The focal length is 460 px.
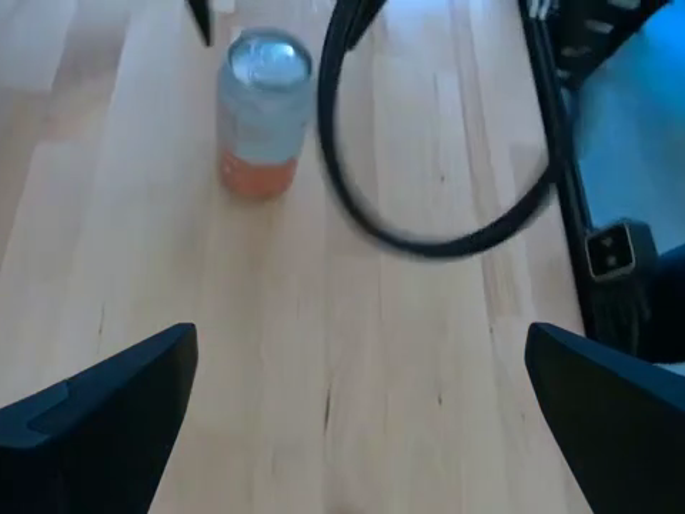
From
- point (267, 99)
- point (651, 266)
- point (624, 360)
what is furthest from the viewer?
point (651, 266)

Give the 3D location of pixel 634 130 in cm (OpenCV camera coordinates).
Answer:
(106.3, -46.1, 174.9)

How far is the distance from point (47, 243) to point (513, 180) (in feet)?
1.338

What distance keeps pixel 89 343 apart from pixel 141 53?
0.853ft

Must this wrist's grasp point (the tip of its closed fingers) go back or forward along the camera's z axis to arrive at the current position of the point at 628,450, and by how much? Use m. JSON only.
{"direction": "back", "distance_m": 0.032}

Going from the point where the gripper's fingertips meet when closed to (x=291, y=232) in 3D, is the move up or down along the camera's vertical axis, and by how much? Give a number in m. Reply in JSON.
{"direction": "up", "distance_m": 0.041}

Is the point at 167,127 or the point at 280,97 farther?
the point at 167,127

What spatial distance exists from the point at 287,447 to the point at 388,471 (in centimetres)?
7.5

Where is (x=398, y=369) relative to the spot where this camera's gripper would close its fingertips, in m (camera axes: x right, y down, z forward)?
(0.039, 0.066, 0.247)

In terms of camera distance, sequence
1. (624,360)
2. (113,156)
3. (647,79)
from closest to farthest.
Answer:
(624,360) → (113,156) → (647,79)

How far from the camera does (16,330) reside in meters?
0.296

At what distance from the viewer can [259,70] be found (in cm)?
28.2

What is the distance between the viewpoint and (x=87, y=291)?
31.7cm

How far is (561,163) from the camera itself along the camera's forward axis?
47.9 centimetres

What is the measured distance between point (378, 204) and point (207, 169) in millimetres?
148

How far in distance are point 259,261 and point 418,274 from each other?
0.133 metres

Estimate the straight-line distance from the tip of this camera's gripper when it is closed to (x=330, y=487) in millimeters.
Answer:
246

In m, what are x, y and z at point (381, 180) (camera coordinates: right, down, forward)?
(0.034, -0.068, 0.416)

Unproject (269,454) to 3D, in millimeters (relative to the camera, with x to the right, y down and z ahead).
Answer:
(-50, 135, 310)

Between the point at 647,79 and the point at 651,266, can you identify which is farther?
the point at 647,79

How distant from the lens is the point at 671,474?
7.0 centimetres

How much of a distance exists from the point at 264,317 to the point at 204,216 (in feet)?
0.310

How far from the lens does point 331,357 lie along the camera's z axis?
346 mm

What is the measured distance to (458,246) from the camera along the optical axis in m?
0.412

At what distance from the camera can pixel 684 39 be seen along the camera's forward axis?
6.762 ft

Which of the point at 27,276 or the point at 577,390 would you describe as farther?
the point at 27,276

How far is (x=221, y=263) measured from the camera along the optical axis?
351 mm
